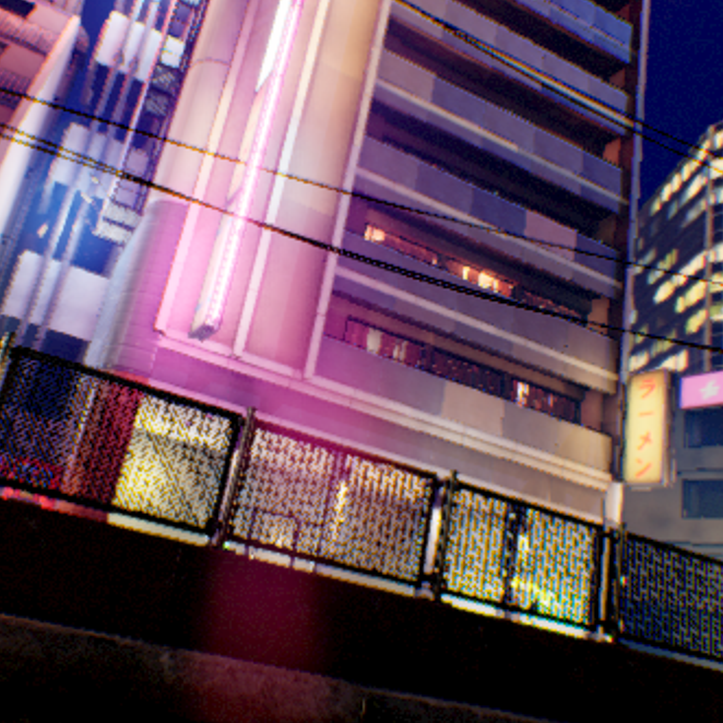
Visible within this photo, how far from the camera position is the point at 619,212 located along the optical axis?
24.8m

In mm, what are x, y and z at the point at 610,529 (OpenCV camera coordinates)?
(2818, 1925, 8722)

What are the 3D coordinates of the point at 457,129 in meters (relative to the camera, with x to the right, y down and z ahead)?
(2.89, -7.22, 21.99)

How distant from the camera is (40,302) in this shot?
19677 millimetres

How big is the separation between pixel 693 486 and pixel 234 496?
3088cm

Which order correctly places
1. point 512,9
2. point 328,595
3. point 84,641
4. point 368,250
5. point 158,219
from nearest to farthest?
point 84,641
point 328,595
point 158,219
point 368,250
point 512,9

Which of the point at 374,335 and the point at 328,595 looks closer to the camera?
the point at 328,595

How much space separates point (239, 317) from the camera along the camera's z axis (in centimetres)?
1728

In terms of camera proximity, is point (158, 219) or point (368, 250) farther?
point (368, 250)

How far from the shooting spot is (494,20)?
25.8 m

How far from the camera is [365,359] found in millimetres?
18850

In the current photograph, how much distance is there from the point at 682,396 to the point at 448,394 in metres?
17.7

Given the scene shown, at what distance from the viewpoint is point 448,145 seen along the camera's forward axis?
23.2m

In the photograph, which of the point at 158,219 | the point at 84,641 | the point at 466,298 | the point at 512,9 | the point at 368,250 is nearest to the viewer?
the point at 84,641

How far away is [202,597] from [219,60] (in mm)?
16672

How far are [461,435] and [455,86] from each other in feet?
36.2

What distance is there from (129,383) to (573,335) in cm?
1861

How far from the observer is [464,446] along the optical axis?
66.2ft

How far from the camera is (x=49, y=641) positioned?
461 centimetres

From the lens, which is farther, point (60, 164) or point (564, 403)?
point (564, 403)

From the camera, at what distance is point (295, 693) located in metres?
5.42

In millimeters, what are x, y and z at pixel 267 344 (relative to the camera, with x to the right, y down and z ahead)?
(-2444, -464, 17676)

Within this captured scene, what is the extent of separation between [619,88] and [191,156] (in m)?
17.8
